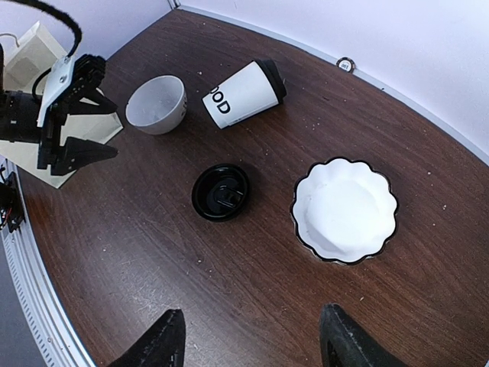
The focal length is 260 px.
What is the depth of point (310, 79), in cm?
45.4
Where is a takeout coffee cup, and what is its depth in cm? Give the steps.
Position in the image: (255, 89)
Opposite edges: (207, 108), (279, 76)
Size in the image = √((279 − 207)² + (108 − 76)²) = 79 px
Physical size ≈ 12.2 cm
Depth = focal length × physical size ÷ size in the image = 260 × 12.2 ÷ 79 = 40.2 cm
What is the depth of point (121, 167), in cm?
45.3
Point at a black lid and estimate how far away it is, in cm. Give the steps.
Position in the image: (221, 189)
Opposite edges: (207, 218), (234, 165)
Size in the image = √((234 − 207)² + (218 − 165)²) = 59 px
Physical size ≈ 8.7 cm
Depth = focal length × physical size ÷ size in the image = 260 × 8.7 ÷ 59 = 38.3 cm
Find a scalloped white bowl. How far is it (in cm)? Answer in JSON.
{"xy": [345, 206], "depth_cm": 33.9}
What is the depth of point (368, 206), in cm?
33.0
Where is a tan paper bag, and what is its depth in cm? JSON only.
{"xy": [40, 50], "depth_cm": 26.8}
